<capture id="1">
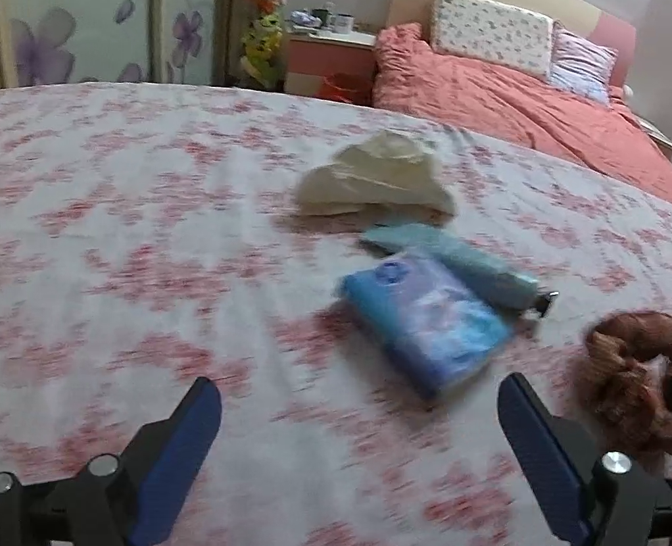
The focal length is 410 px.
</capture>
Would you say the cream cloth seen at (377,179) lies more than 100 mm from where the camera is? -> Yes.
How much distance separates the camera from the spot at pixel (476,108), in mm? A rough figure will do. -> About 1200 mm.
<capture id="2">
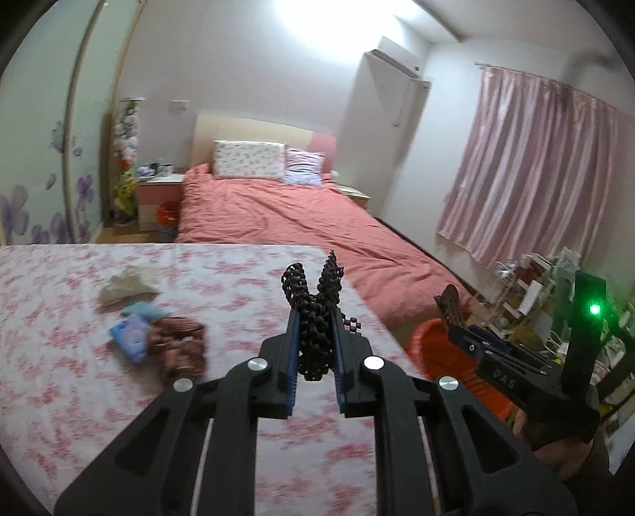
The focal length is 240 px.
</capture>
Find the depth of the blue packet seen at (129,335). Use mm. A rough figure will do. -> About 234 mm.
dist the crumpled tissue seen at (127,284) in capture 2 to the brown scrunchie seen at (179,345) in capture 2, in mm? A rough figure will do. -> About 159 mm.
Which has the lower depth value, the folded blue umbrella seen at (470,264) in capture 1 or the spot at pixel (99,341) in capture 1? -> The spot at pixel (99,341) in capture 1.
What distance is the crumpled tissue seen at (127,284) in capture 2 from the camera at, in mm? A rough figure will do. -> About 294 mm.
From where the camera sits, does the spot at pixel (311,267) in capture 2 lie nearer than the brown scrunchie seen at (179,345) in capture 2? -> No.
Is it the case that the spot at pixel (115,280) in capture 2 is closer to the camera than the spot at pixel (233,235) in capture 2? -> Yes.
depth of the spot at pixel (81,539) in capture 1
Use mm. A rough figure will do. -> About 48 mm.
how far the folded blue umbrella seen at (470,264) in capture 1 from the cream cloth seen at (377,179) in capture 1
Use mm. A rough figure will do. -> About 78 mm.
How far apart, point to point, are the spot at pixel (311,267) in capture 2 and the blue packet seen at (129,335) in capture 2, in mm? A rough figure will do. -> About 394 mm.
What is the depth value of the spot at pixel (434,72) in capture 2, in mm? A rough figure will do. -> About 2336 mm.
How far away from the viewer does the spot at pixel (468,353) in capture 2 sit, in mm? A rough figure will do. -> About 173 mm.
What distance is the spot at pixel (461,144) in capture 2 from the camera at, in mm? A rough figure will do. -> About 2288 mm.
